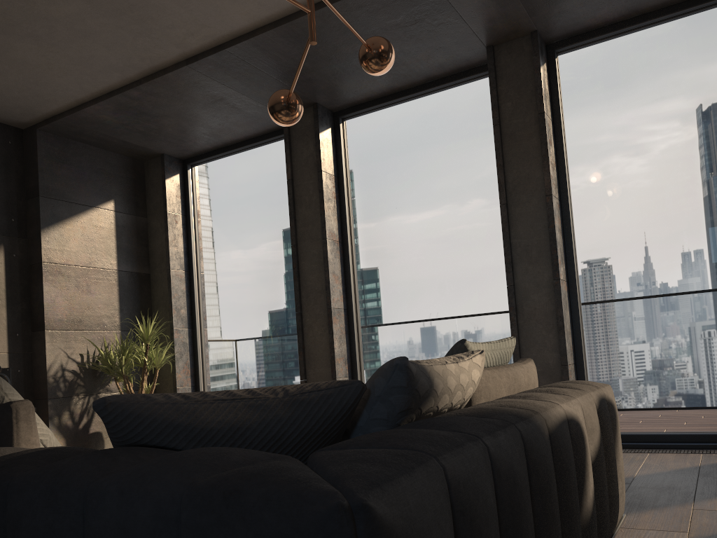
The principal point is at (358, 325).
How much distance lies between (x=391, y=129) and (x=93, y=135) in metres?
2.79

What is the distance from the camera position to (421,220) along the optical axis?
17.1 feet

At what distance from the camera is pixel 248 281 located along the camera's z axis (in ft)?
20.2

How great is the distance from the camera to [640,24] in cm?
434

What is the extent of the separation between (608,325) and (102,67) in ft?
13.7

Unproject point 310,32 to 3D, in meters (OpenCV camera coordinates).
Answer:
(-0.20, -1.21, 2.55)

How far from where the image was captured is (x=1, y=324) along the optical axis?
208 inches

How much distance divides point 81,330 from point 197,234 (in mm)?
1541

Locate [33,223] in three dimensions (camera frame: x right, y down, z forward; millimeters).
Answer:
(-2907, -917, 5527)

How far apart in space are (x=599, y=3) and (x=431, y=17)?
1.13 meters

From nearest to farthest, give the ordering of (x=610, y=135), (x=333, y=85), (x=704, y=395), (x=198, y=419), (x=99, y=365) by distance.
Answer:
(x=198, y=419) < (x=704, y=395) < (x=610, y=135) < (x=333, y=85) < (x=99, y=365)

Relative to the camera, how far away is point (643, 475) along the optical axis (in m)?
3.37

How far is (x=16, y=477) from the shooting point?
105 centimetres

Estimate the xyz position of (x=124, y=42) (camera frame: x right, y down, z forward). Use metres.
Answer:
(-1.62, -1.97, 4.30)

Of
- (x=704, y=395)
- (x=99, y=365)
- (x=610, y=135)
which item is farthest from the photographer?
(x=99, y=365)

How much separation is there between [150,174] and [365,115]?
2.47 m

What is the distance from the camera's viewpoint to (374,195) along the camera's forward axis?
214 inches

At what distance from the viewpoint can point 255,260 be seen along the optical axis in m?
6.11

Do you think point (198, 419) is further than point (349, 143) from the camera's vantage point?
No

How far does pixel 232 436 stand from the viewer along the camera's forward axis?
3.89 ft

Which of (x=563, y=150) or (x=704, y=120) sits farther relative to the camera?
(x=563, y=150)

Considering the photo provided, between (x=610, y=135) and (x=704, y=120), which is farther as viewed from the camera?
(x=610, y=135)

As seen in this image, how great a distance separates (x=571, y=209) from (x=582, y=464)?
10.9ft
